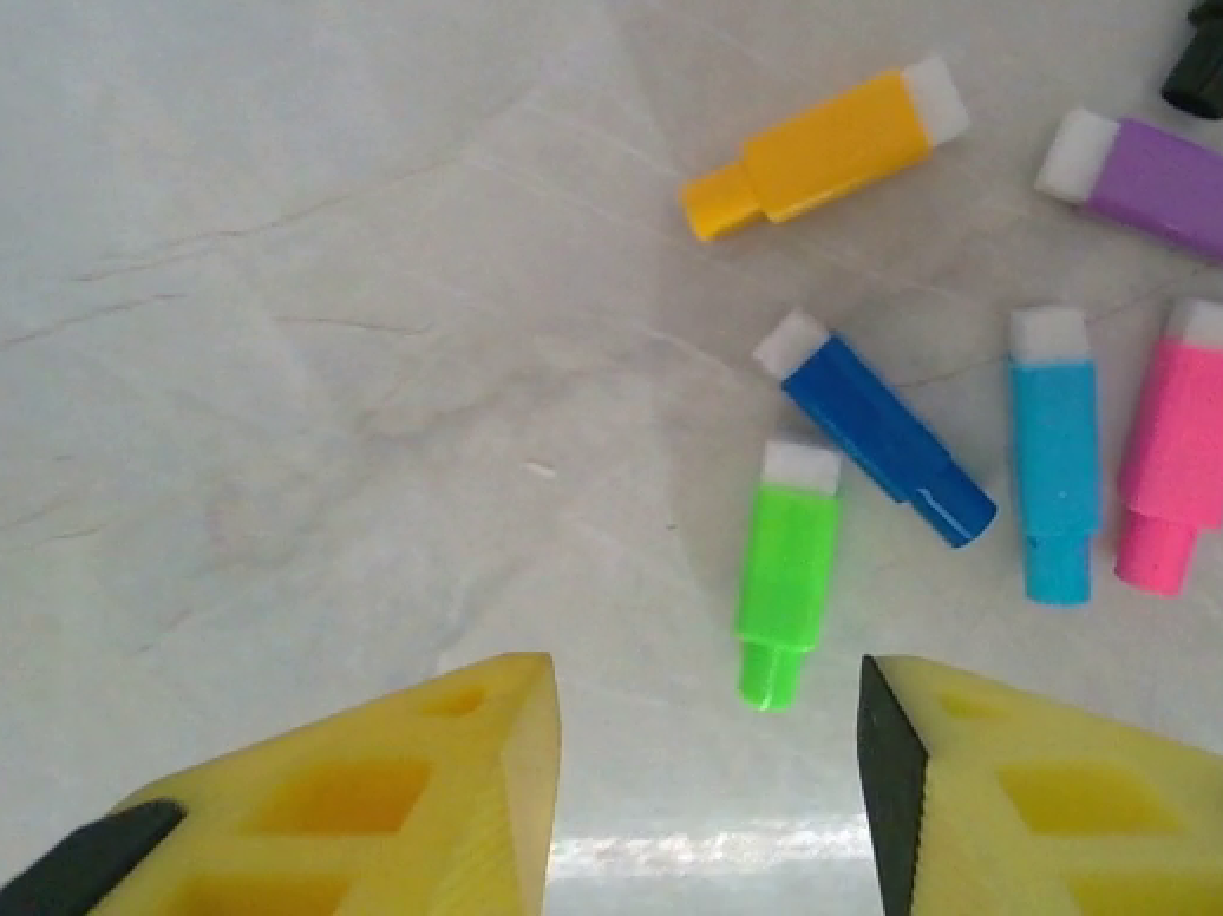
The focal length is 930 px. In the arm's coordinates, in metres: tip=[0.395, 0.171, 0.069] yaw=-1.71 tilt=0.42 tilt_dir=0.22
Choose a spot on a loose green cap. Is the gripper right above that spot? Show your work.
Loose green cap: at (785, 570)
Spot straight below the gripper: (754, 570)
Error right in the image: about 0.004 m
Error up in the image: about 0.001 m
Image right, in the arm's axes = (cos(yaw), sin(yaw)) = (cos(-1.71), sin(-1.71)) = (-0.139, -0.990)
Image up, in the arm's axes = (-sin(yaw), cos(yaw)) = (0.990, -0.139)
Move = error right * image right + error up * image up = 0.004 * (-0.139, -0.990) + 0.001 * (0.990, -0.139) = (0.000, -0.004) m
Goal = tip + move = (0.395, 0.171) + (0.000, -0.004) = (0.395, 0.167) m
Length of the move = sqrt(0.000^2 + (-0.004)^2) = 0.004 m
Lined up (within 0.02 m)? 0.004 < 0.02, so yes
